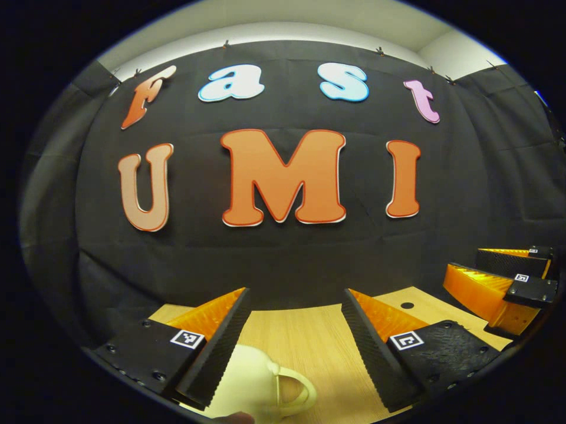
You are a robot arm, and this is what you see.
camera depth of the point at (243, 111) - 55.2 centimeters
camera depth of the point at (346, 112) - 58.1 centimeters
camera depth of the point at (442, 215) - 65.8 centimeters
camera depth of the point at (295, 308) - 64.6 centimeters
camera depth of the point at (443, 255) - 67.9 centimeters
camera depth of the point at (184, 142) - 54.2 centimeters
